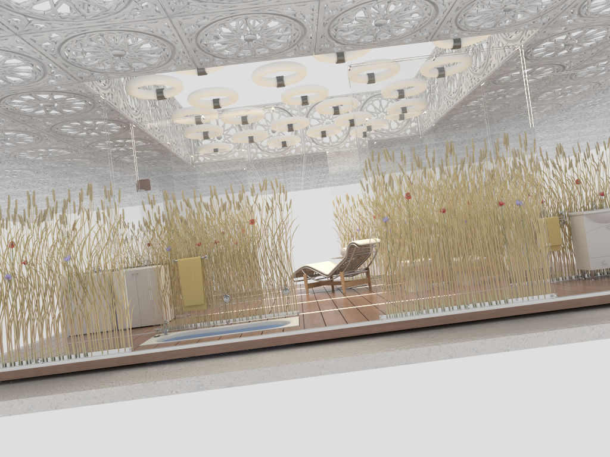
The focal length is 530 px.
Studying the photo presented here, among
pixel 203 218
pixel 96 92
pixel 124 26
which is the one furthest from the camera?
pixel 203 218

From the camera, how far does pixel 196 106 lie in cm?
755

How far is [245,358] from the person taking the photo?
5.07 meters

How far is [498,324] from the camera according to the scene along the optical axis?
17.1ft

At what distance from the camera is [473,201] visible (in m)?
5.33

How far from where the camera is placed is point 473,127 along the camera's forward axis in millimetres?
5359

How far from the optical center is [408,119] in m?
5.35

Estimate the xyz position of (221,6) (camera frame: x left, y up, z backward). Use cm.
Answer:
(65, 175, -415)

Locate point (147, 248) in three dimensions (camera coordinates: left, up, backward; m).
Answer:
(1.94, -0.25, -6.51)

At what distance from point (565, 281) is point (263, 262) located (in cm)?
376

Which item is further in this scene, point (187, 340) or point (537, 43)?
point (537, 43)

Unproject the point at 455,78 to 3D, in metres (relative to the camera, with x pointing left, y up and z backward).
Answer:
(-1.53, 1.53, -5.37)

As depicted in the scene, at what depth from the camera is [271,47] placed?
16.9 ft

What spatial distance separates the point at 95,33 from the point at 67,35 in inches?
9.0

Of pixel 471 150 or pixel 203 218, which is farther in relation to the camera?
pixel 203 218

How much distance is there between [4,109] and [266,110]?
9.37 ft

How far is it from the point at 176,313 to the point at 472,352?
3.58 metres

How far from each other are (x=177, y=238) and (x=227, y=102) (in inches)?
89.9

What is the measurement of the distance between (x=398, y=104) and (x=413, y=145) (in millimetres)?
444

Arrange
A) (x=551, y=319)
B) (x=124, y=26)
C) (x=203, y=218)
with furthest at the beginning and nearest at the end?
(x=203, y=218)
(x=551, y=319)
(x=124, y=26)

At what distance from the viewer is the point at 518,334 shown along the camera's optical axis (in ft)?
15.2

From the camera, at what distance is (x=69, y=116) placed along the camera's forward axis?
5.30m

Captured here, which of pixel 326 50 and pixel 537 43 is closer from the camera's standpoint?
pixel 326 50
